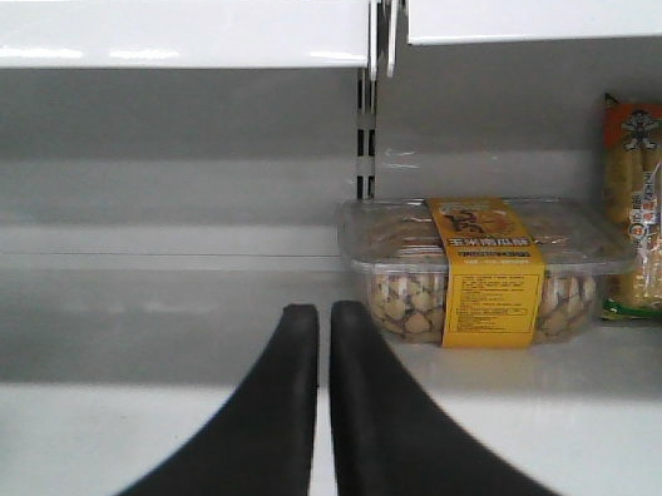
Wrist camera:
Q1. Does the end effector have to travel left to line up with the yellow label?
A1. nope

